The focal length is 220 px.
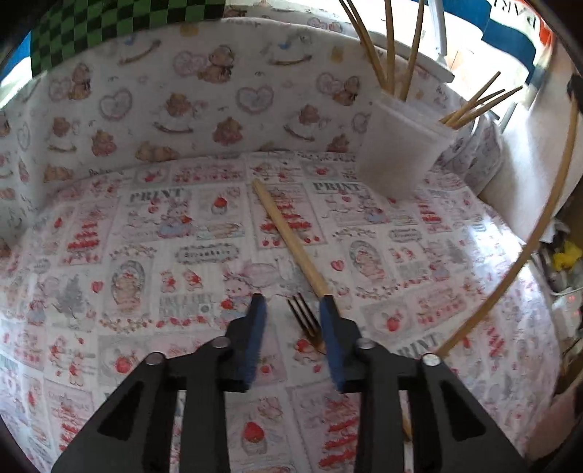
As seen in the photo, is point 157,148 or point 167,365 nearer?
point 167,365

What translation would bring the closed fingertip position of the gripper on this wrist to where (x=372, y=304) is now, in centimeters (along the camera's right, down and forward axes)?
(5.8, 0.8, 1.4)

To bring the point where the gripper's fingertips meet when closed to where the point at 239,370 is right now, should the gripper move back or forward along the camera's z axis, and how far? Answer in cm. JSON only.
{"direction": "back", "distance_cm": 6.3}

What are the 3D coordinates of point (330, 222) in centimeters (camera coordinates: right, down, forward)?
(3.4, -1.7, 18.5)

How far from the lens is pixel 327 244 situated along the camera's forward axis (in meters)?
0.17

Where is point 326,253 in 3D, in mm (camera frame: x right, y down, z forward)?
(27, 8, 165)

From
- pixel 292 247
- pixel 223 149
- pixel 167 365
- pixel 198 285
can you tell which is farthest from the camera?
pixel 223 149

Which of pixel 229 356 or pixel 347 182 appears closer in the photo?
pixel 229 356

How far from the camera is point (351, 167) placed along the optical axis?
0.817 ft

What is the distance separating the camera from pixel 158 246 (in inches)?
5.55

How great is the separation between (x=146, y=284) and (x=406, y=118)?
0.772 feet

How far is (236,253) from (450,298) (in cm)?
18.4

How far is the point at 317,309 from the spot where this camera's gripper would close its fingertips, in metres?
0.02

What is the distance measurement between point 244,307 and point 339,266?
0.07 meters

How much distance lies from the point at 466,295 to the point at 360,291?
4.85 inches

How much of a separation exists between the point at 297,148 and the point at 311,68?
3.79 inches

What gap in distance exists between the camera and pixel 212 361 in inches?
2.64

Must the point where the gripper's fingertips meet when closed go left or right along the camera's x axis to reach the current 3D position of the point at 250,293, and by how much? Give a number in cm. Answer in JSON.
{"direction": "left", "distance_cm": 2.5}

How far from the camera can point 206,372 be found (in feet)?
0.20

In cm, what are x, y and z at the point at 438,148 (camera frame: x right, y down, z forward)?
(13.8, -8.8, 16.2)

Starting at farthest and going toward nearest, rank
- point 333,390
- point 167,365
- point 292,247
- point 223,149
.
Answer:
point 223,149
point 292,247
point 333,390
point 167,365

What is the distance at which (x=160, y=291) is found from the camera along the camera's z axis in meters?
0.12

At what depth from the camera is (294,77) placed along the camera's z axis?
166mm

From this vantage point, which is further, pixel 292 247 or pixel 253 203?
pixel 253 203

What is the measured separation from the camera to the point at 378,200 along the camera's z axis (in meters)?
0.22

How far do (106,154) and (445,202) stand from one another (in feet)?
1.36

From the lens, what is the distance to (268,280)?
0.14 metres
